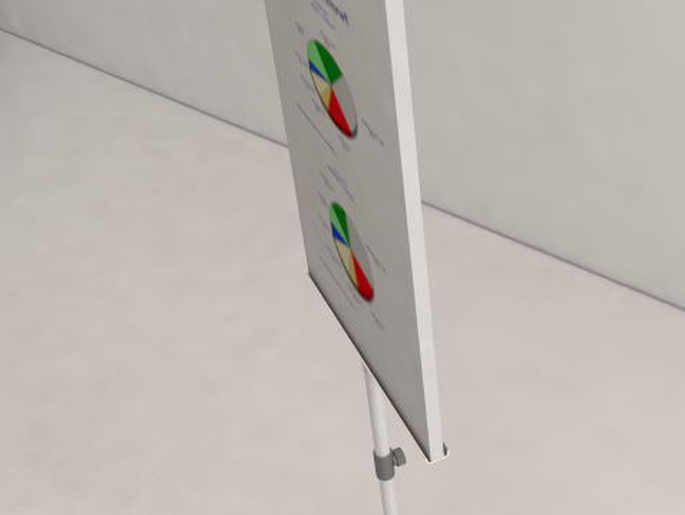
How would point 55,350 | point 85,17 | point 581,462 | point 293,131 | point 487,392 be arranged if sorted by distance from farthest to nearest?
point 85,17 > point 55,350 > point 487,392 > point 581,462 > point 293,131

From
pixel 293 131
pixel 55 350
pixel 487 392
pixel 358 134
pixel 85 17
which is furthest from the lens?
pixel 85 17

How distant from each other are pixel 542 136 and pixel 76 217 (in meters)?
1.91

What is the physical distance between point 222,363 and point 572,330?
117 centimetres

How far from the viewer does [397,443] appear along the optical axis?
3.89 meters

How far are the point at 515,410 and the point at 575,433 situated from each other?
0.68ft

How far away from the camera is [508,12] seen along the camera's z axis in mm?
4043

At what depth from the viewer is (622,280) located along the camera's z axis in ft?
14.3

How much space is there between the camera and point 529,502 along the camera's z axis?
3.65 m

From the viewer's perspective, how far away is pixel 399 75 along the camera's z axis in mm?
1919

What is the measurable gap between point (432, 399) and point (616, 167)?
1.96m

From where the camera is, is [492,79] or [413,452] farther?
[492,79]

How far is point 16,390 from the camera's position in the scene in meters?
4.28

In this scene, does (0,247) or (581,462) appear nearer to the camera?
(581,462)

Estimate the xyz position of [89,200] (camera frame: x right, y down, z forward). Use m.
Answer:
(-1.01, -0.23, 5.12)

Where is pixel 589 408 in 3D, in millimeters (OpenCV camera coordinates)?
(765, 465, 3915)

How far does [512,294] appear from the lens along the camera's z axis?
438cm

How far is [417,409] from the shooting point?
7.90ft

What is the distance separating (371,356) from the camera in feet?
8.60

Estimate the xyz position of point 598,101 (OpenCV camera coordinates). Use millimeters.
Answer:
(808, -493, 3987)

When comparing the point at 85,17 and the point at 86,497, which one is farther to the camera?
the point at 85,17

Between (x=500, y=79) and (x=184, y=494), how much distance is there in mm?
1690

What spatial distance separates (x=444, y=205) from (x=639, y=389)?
45.7 inches
